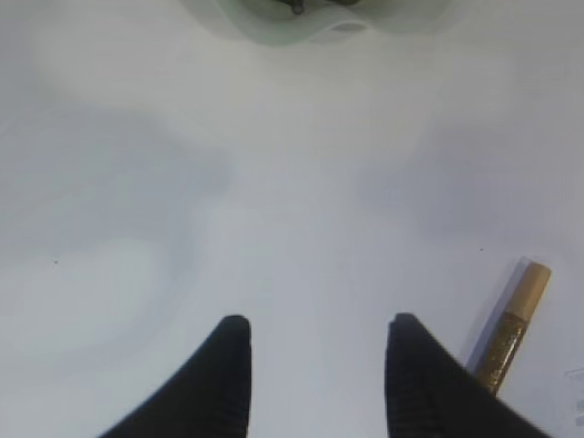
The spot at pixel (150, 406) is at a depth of 0.08 metres.
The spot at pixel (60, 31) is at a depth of 0.28 metres.
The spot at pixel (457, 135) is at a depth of 0.31 metres.
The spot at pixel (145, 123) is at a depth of 0.28 metres.
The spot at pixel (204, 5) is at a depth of 0.29 metres.
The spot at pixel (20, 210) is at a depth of 0.27 metres.
